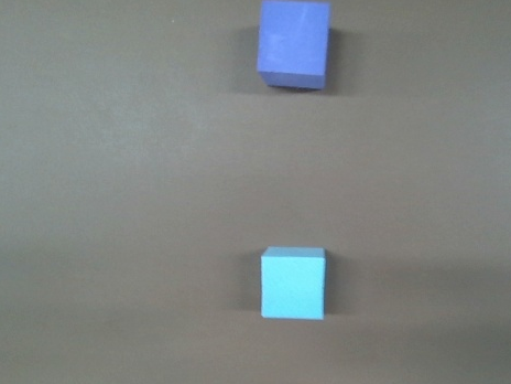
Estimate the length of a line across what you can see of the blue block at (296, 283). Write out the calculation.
Physical size ≈ 6.0 cm
Endpoints: (261, 283), (325, 283)
Size in the image = 325 - 261 = 64 px
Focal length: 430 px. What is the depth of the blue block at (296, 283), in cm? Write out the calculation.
Distance = focal length × physical size / size in the image = 430 × 6.0 / 64 = 40.3 cm
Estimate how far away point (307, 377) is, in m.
0.484
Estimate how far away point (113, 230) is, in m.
0.476
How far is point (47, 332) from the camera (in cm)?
50.3
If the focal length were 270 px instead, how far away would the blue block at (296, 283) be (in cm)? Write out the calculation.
Distance = focal length × physical size / size in the image = 270 × 6.0 / 64 = 25.3 cm
